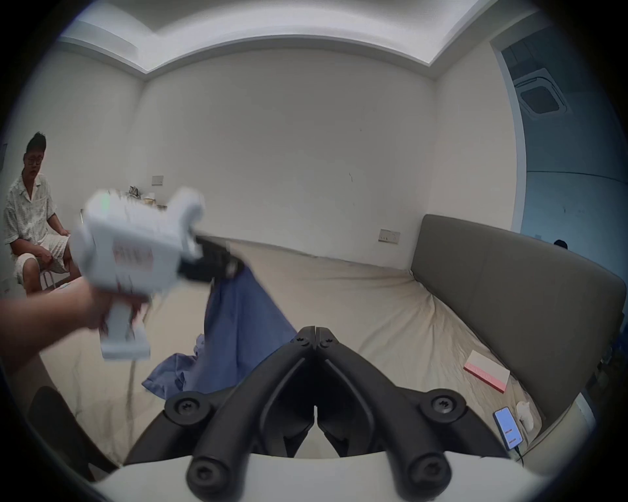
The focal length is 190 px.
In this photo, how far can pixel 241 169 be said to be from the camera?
130.1cm

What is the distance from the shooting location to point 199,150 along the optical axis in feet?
4.10

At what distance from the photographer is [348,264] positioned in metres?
1.36

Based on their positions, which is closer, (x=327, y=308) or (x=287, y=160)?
(x=327, y=308)

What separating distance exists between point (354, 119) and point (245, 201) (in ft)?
3.52

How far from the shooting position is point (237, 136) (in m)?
1.23

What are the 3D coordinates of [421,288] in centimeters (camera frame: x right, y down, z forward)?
(72.4, 25.0, 110.4)

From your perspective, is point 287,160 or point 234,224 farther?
point 234,224

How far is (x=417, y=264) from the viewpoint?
1313mm

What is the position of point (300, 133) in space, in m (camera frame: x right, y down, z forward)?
(-0.098, -0.893, 1.220)

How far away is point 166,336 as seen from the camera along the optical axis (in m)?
0.41

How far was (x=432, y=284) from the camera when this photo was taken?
1.07m

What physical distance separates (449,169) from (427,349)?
1229 millimetres

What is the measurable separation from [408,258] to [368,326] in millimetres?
1012

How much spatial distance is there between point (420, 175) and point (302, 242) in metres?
1.11

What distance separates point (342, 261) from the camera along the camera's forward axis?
1.42 m

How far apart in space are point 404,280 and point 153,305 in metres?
1.42

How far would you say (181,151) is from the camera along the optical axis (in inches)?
49.03

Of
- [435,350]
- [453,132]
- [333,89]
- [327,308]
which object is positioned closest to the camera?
[435,350]

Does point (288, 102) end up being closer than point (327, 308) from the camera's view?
No

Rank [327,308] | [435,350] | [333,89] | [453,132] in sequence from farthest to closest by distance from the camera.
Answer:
[333,89]
[453,132]
[327,308]
[435,350]

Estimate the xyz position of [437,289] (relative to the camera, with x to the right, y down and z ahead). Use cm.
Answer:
(78.8, 24.1, 100.5)

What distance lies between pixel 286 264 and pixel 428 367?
94.8 cm
